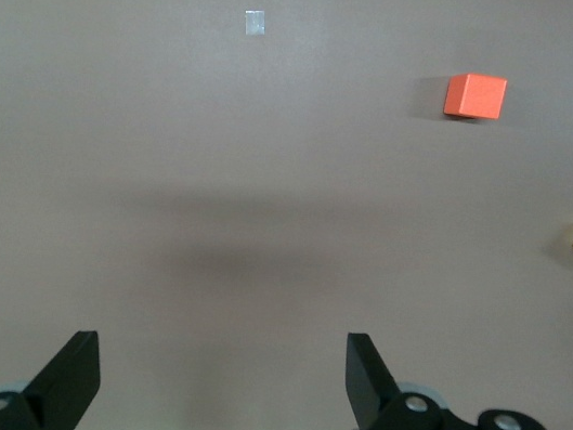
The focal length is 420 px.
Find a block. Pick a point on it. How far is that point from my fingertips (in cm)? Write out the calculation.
Where the fingertips would meet: at (224, 341), depth ~ 16.4 cm
Block: at (476, 95), depth ~ 50.5 cm
Forward = object depth - fingertip depth = 50.5 - 16.4 = 34.1 cm
Right of the fingertips ~ 28.2 cm
Down from the fingertips ~ -16.7 cm
Total distance = sqrt(forward**2 + right**2 + down**2) = sqrt(34.1**2 + 28.2**2 + (-16.7)**2) = 47.3 cm
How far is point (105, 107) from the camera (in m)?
0.563
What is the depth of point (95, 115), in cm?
56.5
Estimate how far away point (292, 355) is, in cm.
61.7
